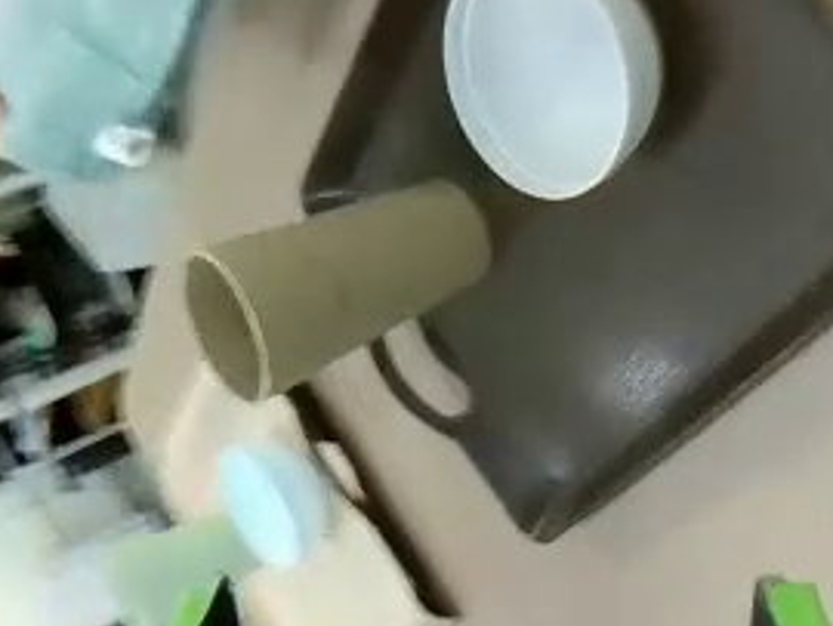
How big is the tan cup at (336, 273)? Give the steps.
True span: about 17.0 cm
Edges: (201, 342), (474, 205)
Span in pixels = sqrt((474 - 201)^2 + (342 - 205)^2) = 305 px
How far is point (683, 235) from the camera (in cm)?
52.8
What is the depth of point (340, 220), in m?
0.591
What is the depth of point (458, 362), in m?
0.711
